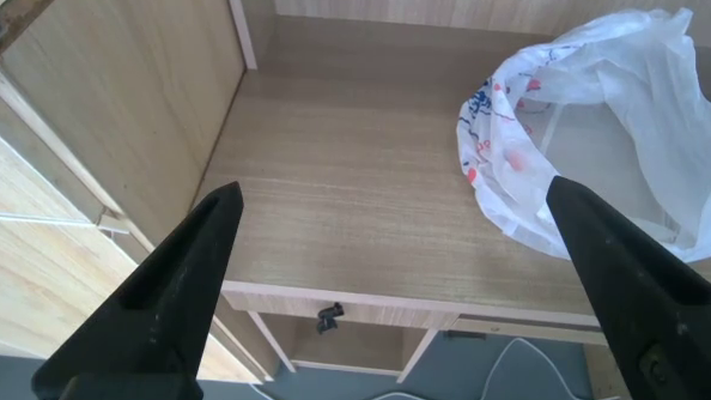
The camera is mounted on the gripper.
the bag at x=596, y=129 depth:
51.8 cm
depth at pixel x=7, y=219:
31.1 cm
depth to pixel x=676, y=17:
43.4 cm
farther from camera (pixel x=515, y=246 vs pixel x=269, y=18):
pixel x=269, y=18
